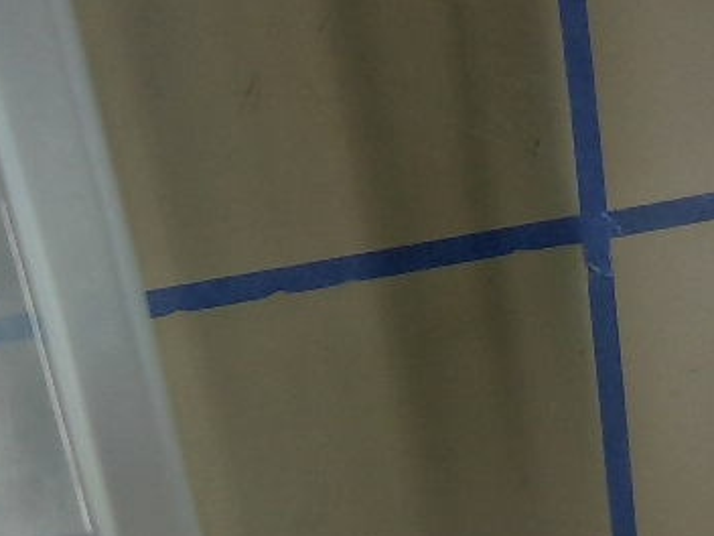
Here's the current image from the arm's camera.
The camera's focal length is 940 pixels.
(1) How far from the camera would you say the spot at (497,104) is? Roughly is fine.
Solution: 32 cm
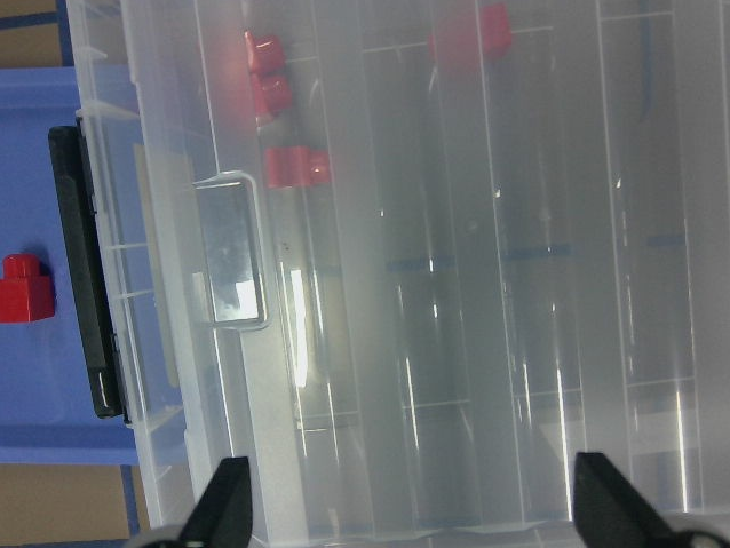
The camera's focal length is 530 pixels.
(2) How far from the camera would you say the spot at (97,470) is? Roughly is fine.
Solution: 49 cm
